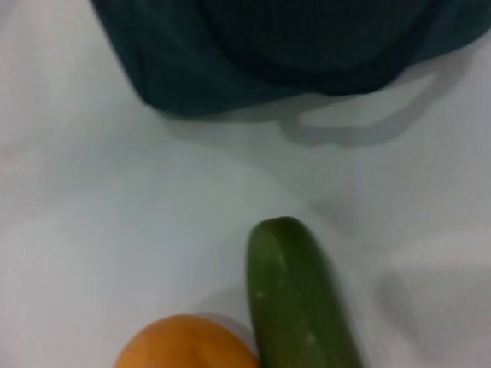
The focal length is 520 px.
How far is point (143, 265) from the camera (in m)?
0.317
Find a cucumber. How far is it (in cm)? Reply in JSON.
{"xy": [313, 365], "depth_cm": 23.5}
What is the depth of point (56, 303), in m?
0.318
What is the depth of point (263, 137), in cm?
33.3
